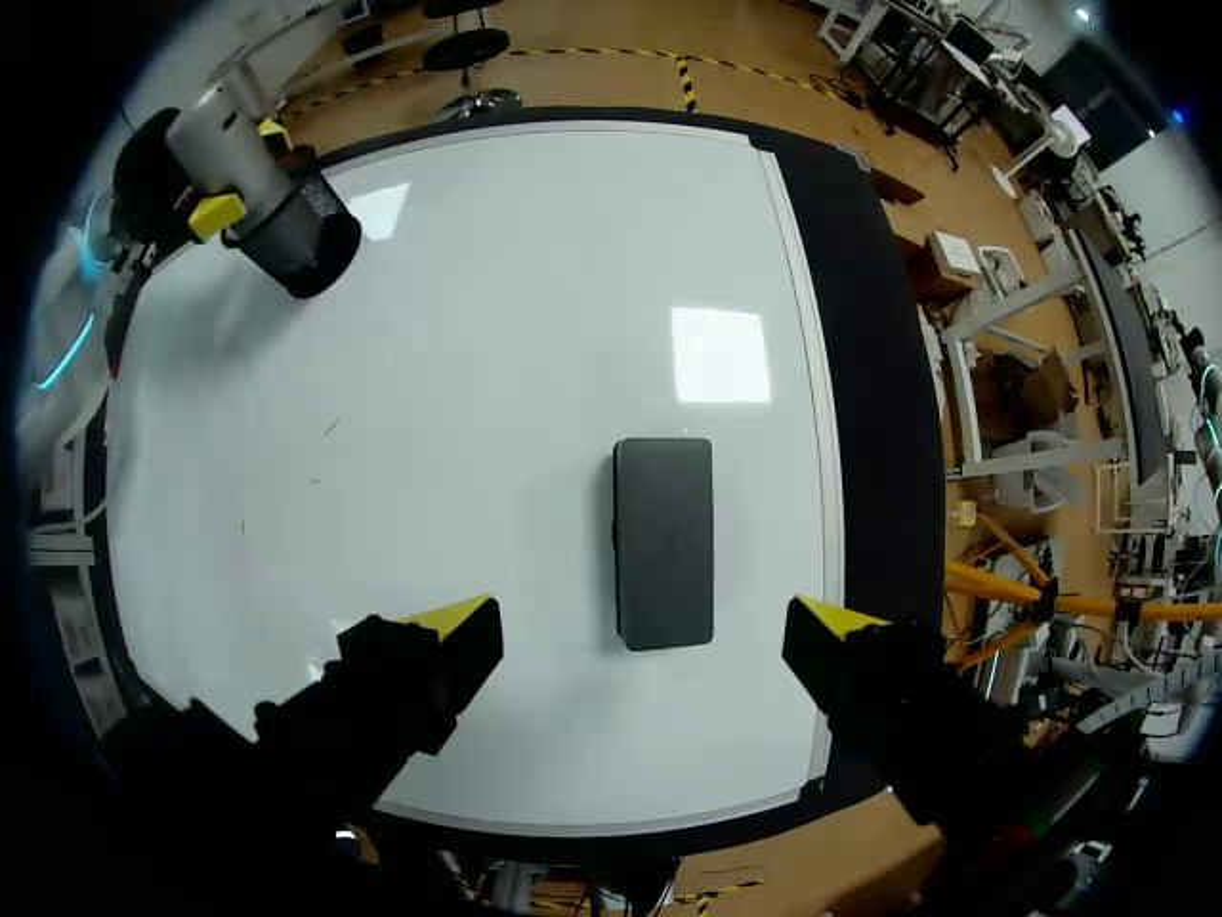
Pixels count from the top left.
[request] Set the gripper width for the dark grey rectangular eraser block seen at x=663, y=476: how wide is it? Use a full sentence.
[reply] To fit around the dark grey rectangular eraser block seen at x=663, y=476, the fingers should spread 4.6 cm.
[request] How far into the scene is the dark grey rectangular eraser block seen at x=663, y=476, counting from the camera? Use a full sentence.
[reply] The camera sees the dark grey rectangular eraser block seen at x=663, y=476 at a depth of 19.2 cm.
